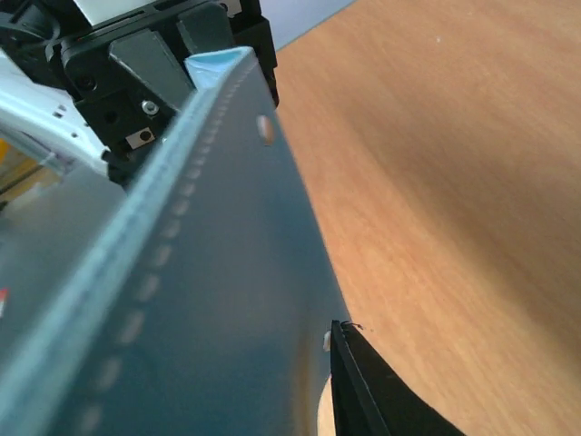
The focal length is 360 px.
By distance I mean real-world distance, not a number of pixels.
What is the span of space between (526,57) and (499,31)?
0.064m

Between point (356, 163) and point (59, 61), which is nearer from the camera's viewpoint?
point (59, 61)

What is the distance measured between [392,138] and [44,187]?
27.20 inches

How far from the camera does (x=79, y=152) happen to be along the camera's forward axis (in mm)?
396

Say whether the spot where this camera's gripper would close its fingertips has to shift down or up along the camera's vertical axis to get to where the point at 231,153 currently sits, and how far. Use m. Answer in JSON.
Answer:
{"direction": "up", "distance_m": 0.046}

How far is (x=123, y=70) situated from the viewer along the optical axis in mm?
142

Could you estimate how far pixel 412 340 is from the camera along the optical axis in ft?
1.113

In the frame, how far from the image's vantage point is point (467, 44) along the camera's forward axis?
1.607ft

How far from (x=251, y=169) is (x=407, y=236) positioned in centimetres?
34.5

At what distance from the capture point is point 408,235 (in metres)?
0.390

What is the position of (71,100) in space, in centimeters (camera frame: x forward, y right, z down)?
(39.4, -24.2, -12.8)

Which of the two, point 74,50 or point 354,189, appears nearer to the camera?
point 74,50

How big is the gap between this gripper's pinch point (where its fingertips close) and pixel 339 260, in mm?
318

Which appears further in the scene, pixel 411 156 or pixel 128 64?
pixel 411 156

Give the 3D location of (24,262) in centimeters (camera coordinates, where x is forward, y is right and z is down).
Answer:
(62.8, -46.9, 8.5)

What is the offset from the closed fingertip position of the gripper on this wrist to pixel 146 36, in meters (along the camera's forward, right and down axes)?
(0.050, -0.059, -0.107)

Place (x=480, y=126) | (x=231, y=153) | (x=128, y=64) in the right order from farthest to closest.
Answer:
(x=480, y=126) > (x=128, y=64) > (x=231, y=153)

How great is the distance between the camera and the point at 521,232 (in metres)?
0.348

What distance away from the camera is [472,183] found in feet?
1.283

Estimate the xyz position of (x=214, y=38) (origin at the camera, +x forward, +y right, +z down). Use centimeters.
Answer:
(14.6, -3.0, -7.3)

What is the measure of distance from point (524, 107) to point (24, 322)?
76.0 cm

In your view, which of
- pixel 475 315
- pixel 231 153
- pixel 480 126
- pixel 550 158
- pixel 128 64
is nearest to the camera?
pixel 231 153

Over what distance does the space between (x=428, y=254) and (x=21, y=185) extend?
2.730 feet

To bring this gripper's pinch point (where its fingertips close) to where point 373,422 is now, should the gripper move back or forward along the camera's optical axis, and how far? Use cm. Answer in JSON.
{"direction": "back", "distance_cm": 3.8}

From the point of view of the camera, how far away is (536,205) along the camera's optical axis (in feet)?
1.163

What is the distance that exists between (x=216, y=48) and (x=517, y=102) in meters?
0.412

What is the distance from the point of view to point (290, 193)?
0.096 metres
